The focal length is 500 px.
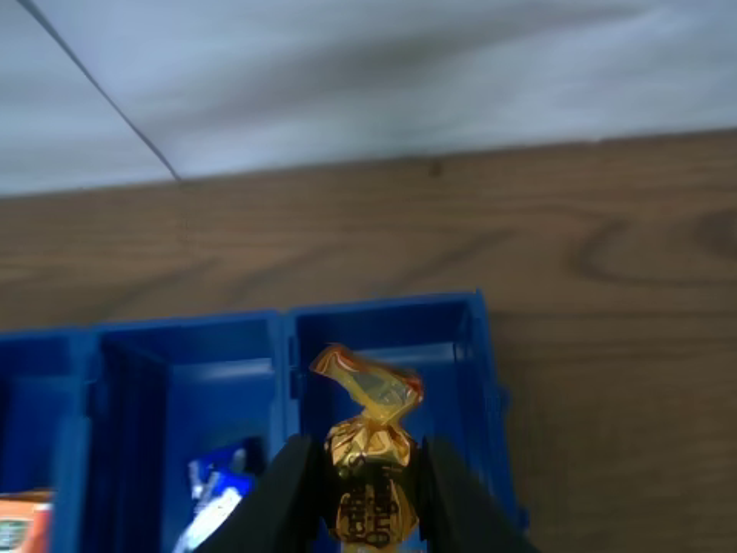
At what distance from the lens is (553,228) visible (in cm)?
34.4

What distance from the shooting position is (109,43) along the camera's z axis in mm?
234

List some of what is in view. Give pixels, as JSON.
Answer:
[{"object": "gold-wrapped candy", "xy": [369, 418]}]

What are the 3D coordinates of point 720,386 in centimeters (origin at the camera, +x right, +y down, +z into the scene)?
(21.6, 6.7, 30.2)

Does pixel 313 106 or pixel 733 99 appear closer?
pixel 313 106

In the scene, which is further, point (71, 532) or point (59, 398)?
point (59, 398)

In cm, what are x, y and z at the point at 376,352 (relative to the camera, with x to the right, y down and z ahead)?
(0.5, 4.7, 31.2)

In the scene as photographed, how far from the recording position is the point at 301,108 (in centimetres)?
28.7

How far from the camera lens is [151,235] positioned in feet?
1.173

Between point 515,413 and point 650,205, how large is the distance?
0.577 feet

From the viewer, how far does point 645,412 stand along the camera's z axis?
0.299 m

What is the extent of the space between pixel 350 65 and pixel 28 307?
27.3 centimetres

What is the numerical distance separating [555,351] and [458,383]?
68 mm

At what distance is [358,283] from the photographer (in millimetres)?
337

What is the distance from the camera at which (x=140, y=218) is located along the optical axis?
0.363 metres

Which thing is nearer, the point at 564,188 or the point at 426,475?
the point at 426,475

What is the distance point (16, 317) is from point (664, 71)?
0.435 metres

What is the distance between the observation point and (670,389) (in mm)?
303
